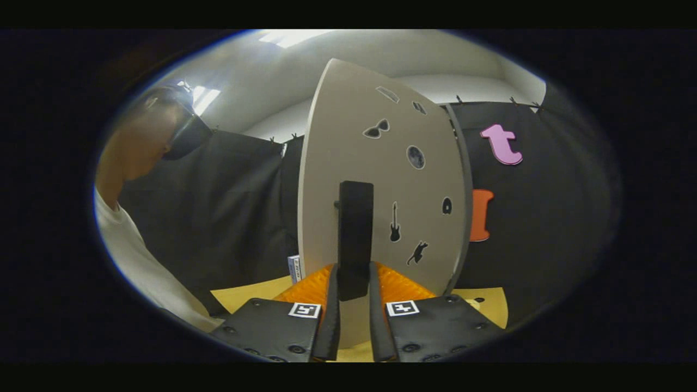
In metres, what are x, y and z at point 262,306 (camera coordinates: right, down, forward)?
(-0.042, 0.056, 0.062)

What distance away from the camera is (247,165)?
50.31 inches

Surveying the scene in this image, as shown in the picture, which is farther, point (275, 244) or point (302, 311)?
point (275, 244)

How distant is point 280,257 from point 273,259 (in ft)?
0.227

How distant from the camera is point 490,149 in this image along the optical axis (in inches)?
26.62

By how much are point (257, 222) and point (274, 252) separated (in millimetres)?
347

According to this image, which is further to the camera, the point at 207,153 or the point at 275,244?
the point at 275,244

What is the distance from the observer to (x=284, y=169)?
1.557 m

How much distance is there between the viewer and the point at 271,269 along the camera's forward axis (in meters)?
1.377

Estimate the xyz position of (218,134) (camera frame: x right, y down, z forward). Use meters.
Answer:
(-1.076, -0.629, 1.025)

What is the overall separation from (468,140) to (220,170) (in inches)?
65.14

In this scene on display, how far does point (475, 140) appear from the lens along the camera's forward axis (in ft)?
2.356

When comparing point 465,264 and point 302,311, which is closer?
point 302,311

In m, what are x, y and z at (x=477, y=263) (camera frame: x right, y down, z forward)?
(0.648, 0.361, 0.710)

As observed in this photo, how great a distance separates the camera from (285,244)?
1.478 metres

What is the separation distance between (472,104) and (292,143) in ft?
5.093

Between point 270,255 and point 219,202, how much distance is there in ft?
2.226

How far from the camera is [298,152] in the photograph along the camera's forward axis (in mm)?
1509

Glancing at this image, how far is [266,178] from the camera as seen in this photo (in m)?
1.435

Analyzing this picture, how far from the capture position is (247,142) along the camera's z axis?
127.2cm

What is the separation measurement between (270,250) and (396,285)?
1563 mm

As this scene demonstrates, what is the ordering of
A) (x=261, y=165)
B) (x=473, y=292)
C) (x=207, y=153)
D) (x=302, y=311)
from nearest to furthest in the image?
(x=302, y=311), (x=473, y=292), (x=207, y=153), (x=261, y=165)

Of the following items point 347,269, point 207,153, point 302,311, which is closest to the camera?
point 302,311
